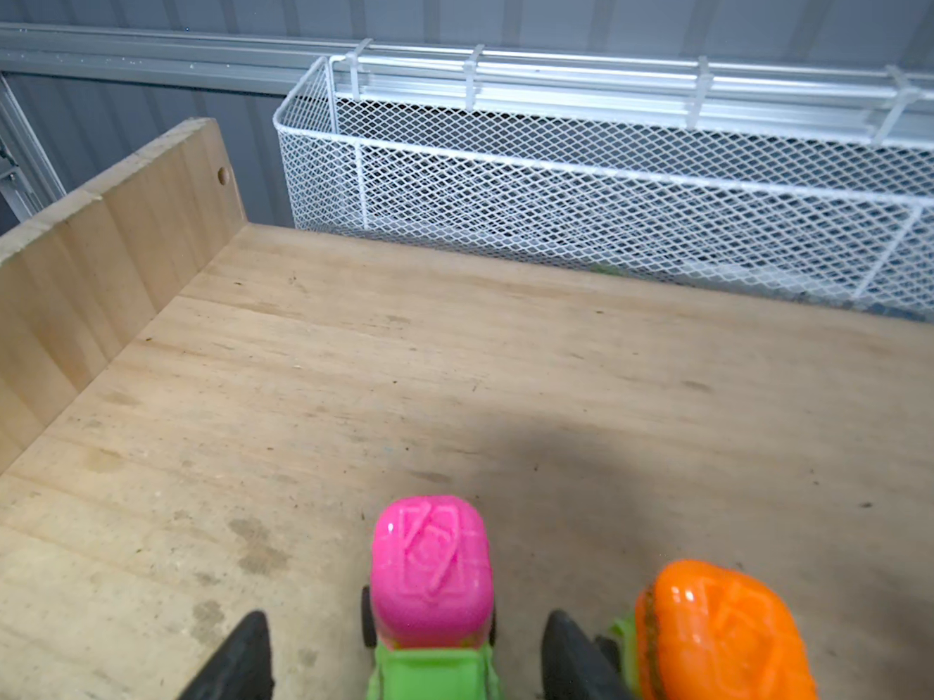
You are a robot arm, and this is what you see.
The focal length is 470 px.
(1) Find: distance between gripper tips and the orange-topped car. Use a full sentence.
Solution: The distance separating the orange-topped car from the fingertips is 5.7 centimeters.
